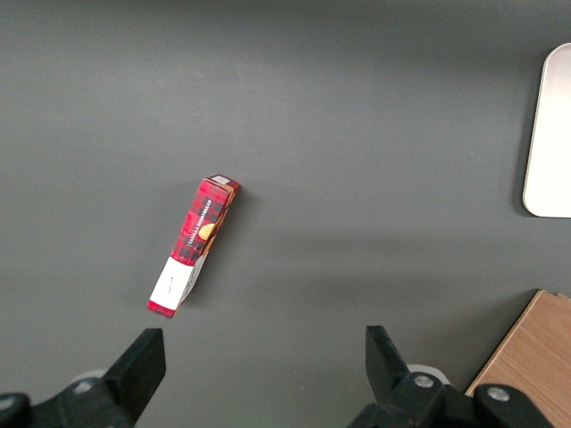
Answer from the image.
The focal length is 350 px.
### Would you say pixel (30, 343) lies more than 20 in from where the camera is? Reply YES or NO.
YES

### What's the camera depth reading for pixel (43, 372)? In inches, please. Tell me briefly.
In camera coordinates, pixel (43, 372) has a depth of 24.2 in.

### Depth to pixel (302, 268), please. In inches, please. Tell me briefly.
The depth of pixel (302, 268) is 23.0 in.

### What's the distance from my viewpoint to pixel (30, 129)? In inches, please. Answer in a sentence.
As far as I can tell, pixel (30, 129) is 21.1 in from the camera.

### I need the actual distance from pixel (30, 129) to pixel (43, 372), not the on-screen one. In inches, please. Answer in a sentence.
The direct distance between pixel (30, 129) and pixel (43, 372) works out to 16.6 in.

### Give me the range from the camera to pixel (102, 283). In inches, please. Tell me briefly.
Measured from the camera, pixel (102, 283) is 22.9 in away.

### Pixel (54, 171) — depth? In inches, please. Tell me briefly.
The z-distance from the camera to pixel (54, 171) is 21.5 in.

